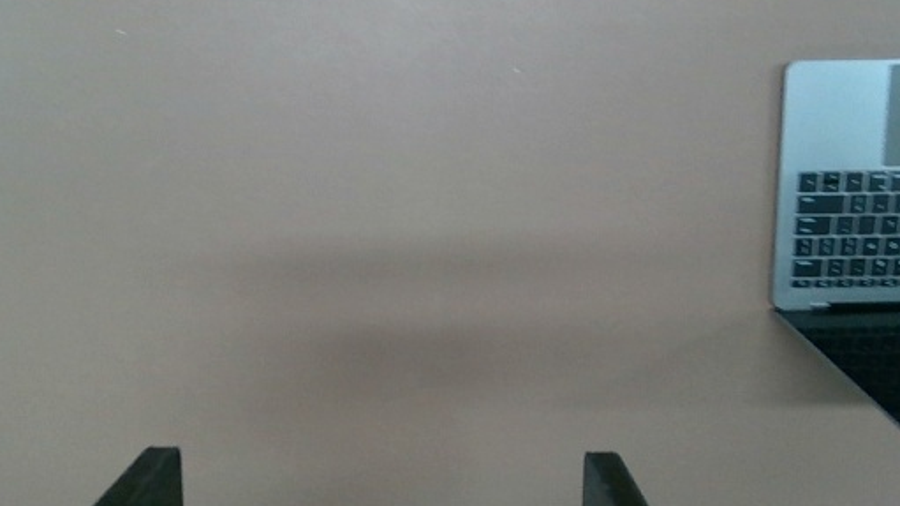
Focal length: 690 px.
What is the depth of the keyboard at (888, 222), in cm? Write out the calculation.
Real span: about 9.9 cm
Opposite edges: (888, 171), (888, 286)
Span in pixels = 286 - 171 = 115 px
Distance from the camera = focal length * real span / span in pixels = 690 * 9.9 / 115 = 59.4 cm
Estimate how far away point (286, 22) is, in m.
0.56
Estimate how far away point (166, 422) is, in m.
0.61
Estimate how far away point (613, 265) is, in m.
0.59
